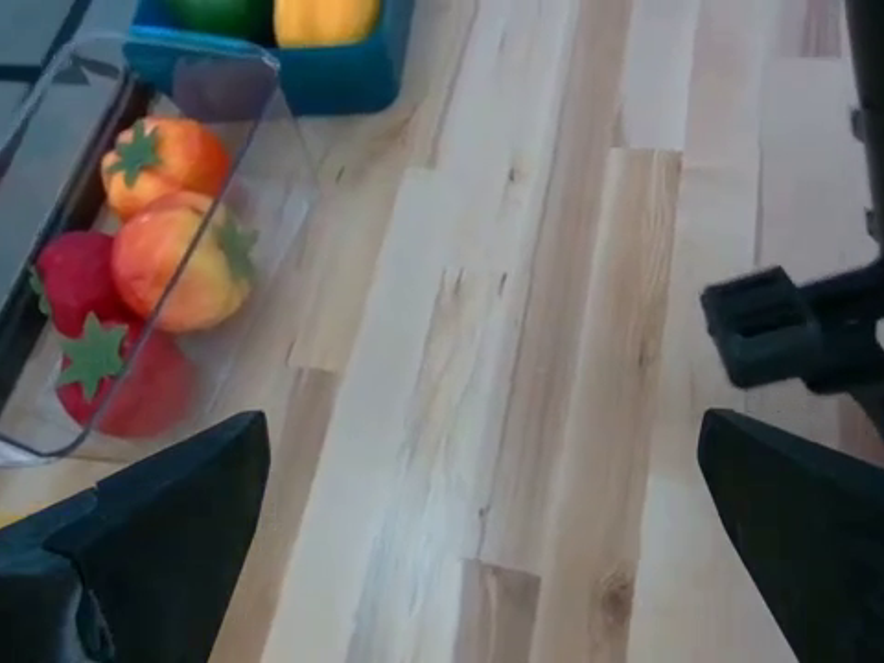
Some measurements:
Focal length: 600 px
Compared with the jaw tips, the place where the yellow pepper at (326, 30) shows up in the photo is higher.
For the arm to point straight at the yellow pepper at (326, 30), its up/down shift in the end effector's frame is 112 mm up.
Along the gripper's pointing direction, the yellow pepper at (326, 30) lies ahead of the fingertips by 336 mm.
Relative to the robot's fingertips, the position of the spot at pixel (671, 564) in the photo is lower.
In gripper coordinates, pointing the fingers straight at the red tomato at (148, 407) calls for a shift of 163 mm to the left and 90 mm down.
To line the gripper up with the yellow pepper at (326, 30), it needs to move 78 mm to the left.
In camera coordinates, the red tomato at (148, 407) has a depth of 322 mm.
